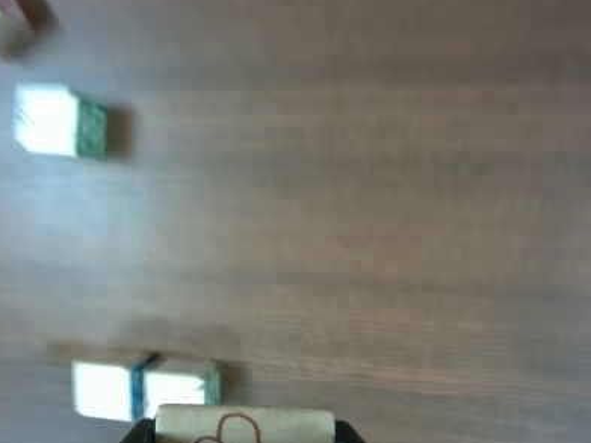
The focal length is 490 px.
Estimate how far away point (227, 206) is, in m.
0.260
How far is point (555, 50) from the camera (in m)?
0.218
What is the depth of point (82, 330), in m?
0.288
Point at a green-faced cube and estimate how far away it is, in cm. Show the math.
Location: (62, 120)
Edge pixels: (17, 118), (106, 123)
Span in pixels = sqrt((106 - 17)^2 + (123 - 118)^2) = 89 px
True span: about 4.4 cm
Depth = focal length * true span / span in pixels = 490 * 4.4 / 89 = 24.2 cm
